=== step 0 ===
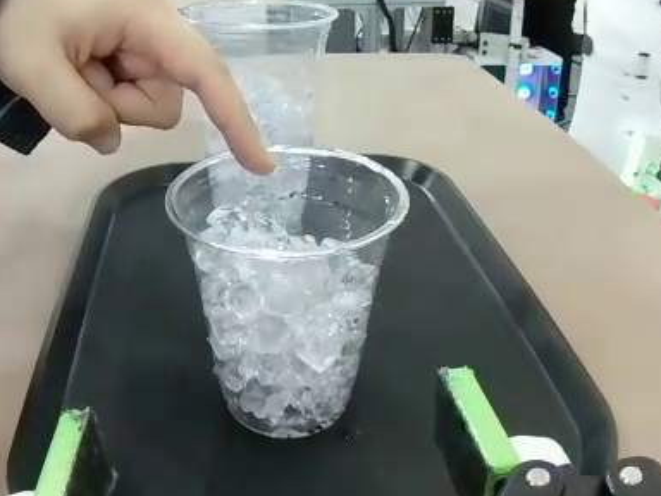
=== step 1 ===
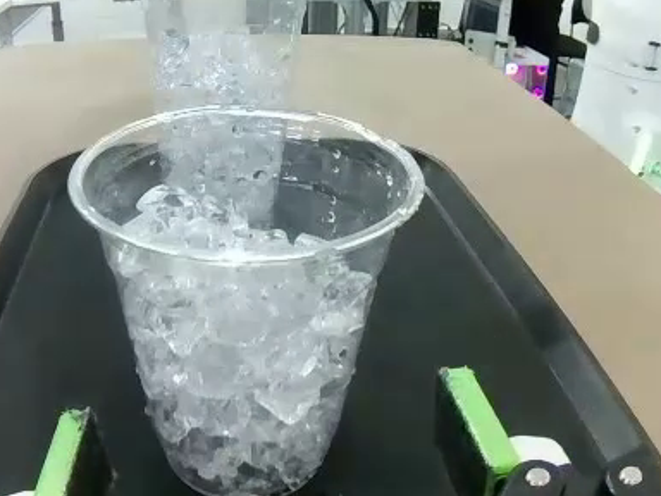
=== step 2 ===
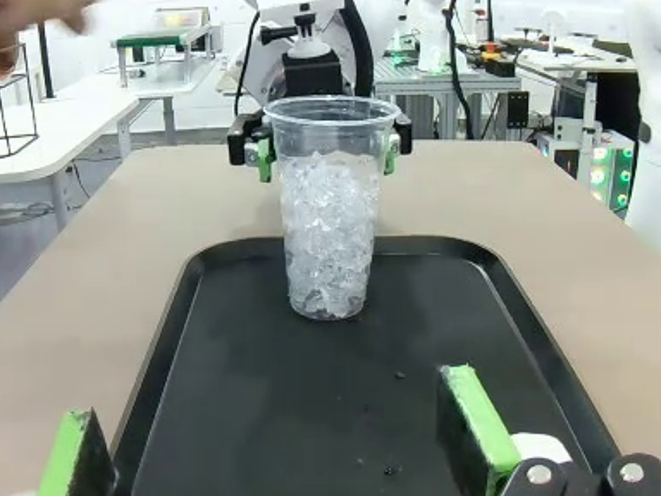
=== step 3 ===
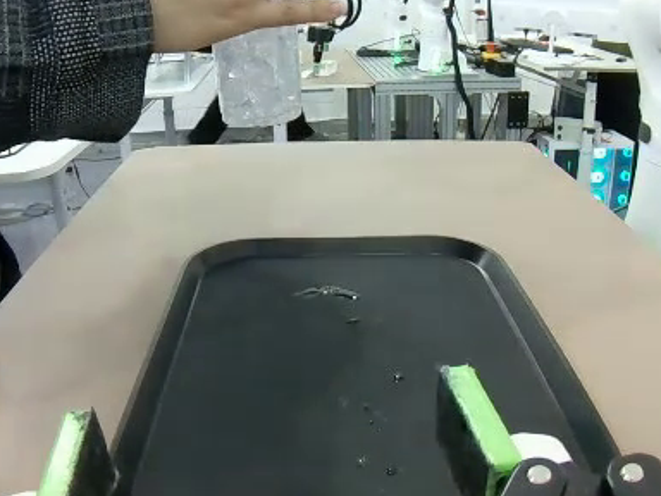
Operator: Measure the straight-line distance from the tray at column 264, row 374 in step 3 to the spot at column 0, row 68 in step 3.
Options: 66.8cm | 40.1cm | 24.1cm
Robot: 24.1cm
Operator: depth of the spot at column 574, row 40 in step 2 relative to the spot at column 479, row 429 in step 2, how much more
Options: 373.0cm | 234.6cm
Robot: 234.6cm
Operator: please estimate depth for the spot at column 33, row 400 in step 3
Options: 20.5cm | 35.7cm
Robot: 35.7cm
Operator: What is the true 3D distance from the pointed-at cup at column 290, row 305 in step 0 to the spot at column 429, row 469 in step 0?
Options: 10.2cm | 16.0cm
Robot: 10.2cm
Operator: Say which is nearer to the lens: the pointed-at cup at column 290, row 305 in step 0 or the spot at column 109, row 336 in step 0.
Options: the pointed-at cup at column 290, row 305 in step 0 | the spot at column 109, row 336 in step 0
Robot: the pointed-at cup at column 290, row 305 in step 0
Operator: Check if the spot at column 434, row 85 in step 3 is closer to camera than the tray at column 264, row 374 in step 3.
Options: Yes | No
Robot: No
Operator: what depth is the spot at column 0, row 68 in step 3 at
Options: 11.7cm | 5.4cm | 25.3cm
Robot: 25.3cm
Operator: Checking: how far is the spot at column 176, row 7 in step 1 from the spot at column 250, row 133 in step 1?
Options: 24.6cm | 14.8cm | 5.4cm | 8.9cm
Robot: 8.9cm
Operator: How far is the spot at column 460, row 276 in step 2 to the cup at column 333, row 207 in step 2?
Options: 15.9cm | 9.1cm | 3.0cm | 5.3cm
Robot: 15.9cm
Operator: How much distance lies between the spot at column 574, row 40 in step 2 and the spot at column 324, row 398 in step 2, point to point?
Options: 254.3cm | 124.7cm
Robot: 254.3cm
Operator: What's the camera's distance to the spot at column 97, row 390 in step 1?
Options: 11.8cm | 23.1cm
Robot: 23.1cm
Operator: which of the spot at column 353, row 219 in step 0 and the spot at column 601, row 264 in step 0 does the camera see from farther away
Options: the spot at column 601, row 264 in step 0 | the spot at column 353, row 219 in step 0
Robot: the spot at column 601, row 264 in step 0
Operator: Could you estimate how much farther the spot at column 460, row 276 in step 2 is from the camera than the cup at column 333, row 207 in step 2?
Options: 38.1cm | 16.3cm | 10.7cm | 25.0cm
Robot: 10.7cm
